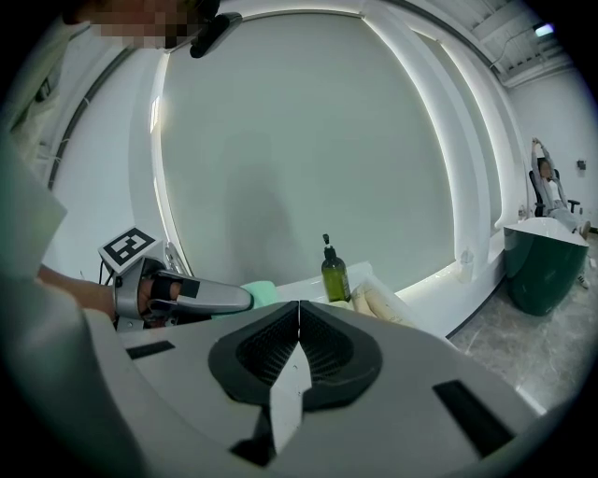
Please tell me the depth of point (343, 192) as seen from the camera. Report lengths in cm. Answer in JSON. Answer: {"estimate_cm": 56.2}
I'm checking: point (391, 135) further than 100 cm from the camera? Answer in JSON. Answer: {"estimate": false}
Compute the norm of the vector from point (391, 135) to point (334, 133). Report lengths in cm. Answer in JSON. Answer: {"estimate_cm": 28.8}
